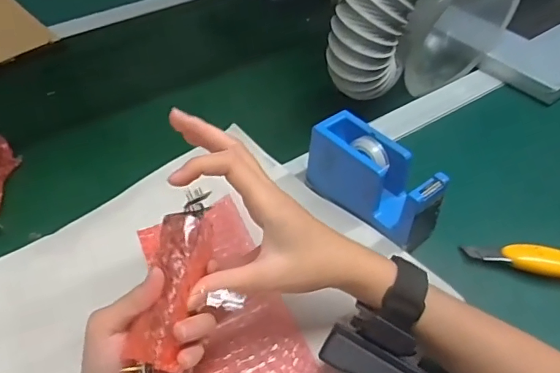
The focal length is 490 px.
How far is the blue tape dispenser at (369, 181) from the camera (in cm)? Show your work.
Endpoints: (311, 136), (437, 219)
Physical span ≈ 14.2 cm
Span in pixels = √((437 − 311)² + (219 − 136)²) = 151 px
Depth = focal length × physical span / span in pixels = 490 × 14.2 / 151 = 46.1 cm
